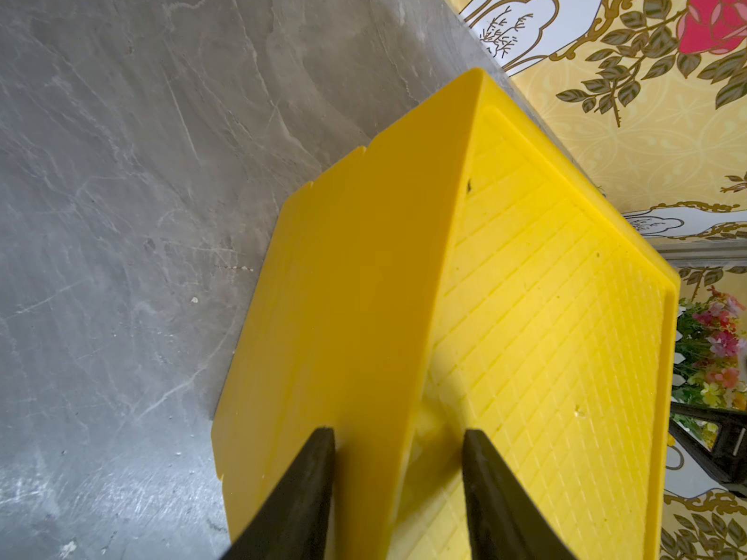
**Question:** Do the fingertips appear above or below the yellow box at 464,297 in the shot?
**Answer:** Below.

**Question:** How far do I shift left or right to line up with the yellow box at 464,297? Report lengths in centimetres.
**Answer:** 2.2 cm to the right.

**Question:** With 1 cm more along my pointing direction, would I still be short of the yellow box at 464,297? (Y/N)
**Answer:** Y.

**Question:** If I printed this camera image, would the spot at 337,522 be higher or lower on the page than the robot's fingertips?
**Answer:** Lower.

